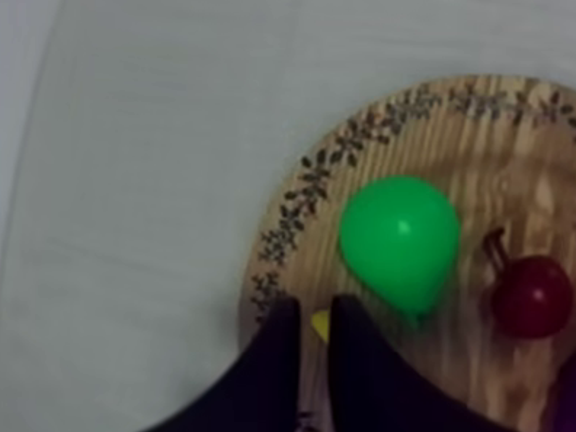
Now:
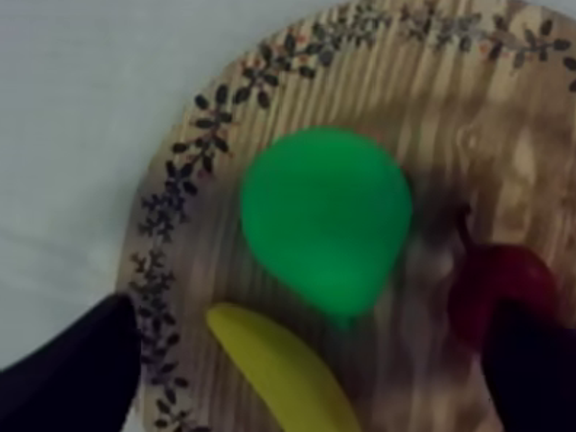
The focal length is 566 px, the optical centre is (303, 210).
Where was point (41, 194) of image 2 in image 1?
[177, 234]
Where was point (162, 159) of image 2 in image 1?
[277, 204]
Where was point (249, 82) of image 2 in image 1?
[341, 147]
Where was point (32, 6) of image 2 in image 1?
[168, 90]
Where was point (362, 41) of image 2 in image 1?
[422, 115]
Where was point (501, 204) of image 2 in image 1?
[528, 229]
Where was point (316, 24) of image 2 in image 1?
[388, 104]
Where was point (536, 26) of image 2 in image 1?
[547, 97]
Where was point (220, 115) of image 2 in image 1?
[320, 171]
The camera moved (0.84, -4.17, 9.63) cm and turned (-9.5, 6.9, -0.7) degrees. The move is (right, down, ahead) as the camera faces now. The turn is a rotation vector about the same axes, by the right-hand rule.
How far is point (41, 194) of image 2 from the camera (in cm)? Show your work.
Match in image 1: (177, 234)
Lens distortion: too large to triangulate
Depth ≈ 29.6 cm
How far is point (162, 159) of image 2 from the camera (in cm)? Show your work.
Match in image 1: (277, 204)
Lens distortion: small
Corrected for the turn = (277, 204) rotated by (9.5, -6.9, 0.7) degrees = (208, 108)
Parallax in y = 108 − 159 = -51 px
Pixels from centre = 108 − 210 = -102 px
Depth = (focal length × move down − pixels from centre × move ahead) / parallax = (566 × (-4.17) − (-102) × 9.63) / (-51) = (-2360.22 − (-982.26)) / (-51) = -1377.96 / (-51) = 27.0 cm
